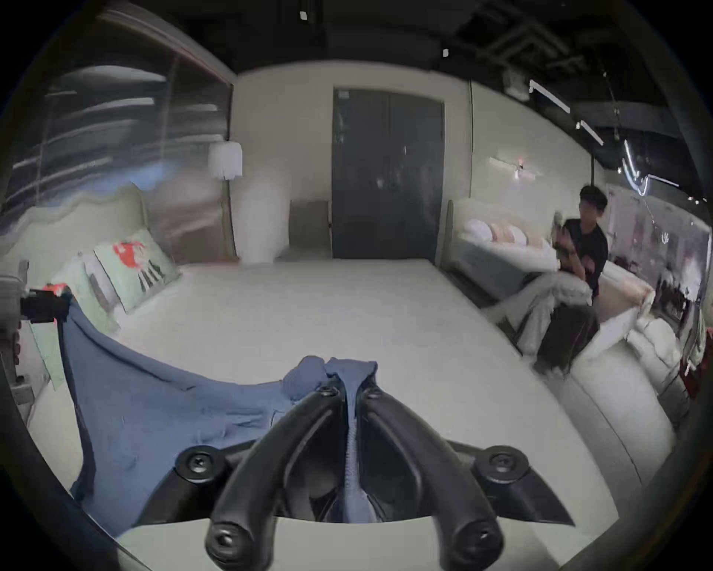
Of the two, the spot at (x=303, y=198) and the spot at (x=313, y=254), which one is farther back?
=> spot at (x=303, y=198)
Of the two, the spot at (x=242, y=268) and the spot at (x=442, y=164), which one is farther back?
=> spot at (x=442, y=164)
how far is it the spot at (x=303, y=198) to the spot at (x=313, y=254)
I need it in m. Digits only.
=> 1.19
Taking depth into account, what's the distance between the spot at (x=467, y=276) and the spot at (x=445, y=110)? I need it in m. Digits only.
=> 2.26
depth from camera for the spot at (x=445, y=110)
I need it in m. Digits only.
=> 2.02
